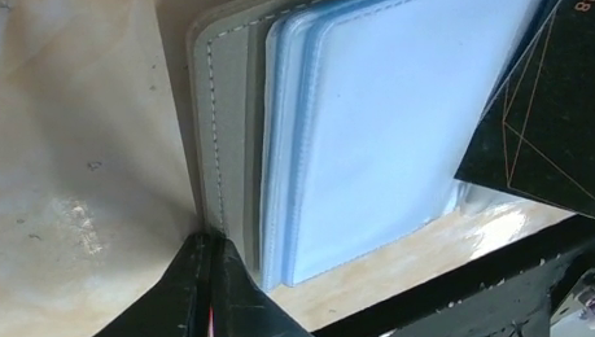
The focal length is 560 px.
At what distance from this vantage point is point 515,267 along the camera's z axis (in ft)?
0.976

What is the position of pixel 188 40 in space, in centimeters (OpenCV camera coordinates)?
(-2.0, -2.3, 10.0)

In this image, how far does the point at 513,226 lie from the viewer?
247 millimetres

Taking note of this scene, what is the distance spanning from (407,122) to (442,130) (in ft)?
0.045

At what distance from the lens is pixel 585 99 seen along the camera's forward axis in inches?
5.56

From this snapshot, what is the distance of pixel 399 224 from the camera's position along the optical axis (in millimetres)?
177

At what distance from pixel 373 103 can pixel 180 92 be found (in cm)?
4.3

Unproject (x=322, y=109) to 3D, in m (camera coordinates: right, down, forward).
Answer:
(0.005, -0.012, 0.120)

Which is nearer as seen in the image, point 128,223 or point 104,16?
point 104,16

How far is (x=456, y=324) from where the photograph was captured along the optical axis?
1.031 feet

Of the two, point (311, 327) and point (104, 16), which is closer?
point (104, 16)

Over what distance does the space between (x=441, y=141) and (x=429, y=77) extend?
0.027m

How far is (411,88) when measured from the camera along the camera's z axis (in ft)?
0.423

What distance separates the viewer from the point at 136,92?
0.335 feet

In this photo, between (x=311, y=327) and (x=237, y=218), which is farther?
(x=311, y=327)

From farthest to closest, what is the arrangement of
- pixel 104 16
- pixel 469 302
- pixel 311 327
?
pixel 469 302 → pixel 311 327 → pixel 104 16

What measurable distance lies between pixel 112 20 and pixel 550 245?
10.62 inches

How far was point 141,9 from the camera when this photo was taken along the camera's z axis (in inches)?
3.59

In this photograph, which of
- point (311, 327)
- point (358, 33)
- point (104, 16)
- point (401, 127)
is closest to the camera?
point (104, 16)

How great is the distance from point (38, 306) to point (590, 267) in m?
0.290

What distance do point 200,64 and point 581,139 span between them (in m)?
0.099

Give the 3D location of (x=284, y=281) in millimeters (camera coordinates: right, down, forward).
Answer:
(-4, 34, 168)

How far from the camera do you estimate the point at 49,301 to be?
13.3cm
